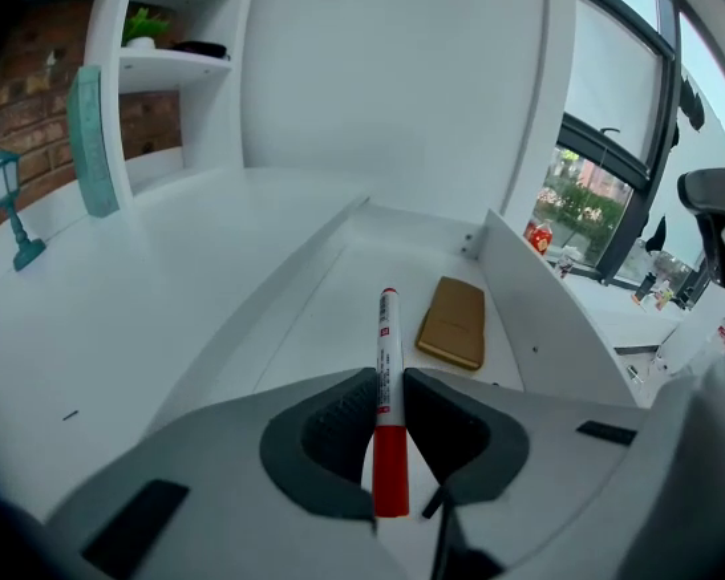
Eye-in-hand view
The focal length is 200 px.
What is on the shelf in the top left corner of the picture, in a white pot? A small green plant
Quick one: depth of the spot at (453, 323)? 23.2 cm
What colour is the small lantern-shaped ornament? Teal
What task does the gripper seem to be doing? Moving a marker into or out of a drawer
